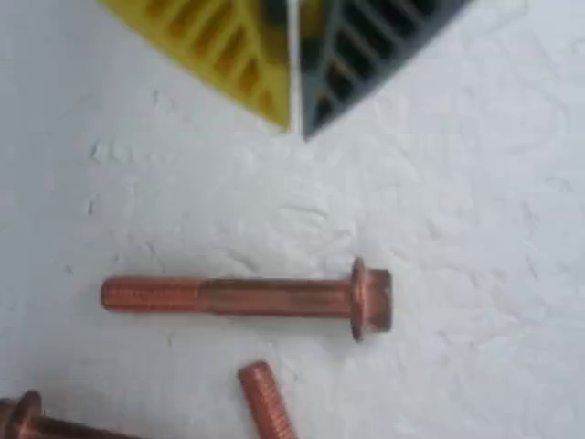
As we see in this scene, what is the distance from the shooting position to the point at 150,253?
0.23m

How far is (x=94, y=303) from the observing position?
0.22 m

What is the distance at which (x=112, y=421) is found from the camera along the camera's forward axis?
215mm

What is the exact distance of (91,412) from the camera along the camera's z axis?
21.6cm

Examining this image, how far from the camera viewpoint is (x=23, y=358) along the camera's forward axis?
0.22 metres

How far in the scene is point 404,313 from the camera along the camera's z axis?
0.712ft

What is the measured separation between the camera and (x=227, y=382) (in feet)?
0.71

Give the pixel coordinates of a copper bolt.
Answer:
(248,296)

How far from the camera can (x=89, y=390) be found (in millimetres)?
218

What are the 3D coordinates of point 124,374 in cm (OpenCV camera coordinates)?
(-8.2, 8.3, 21.8)
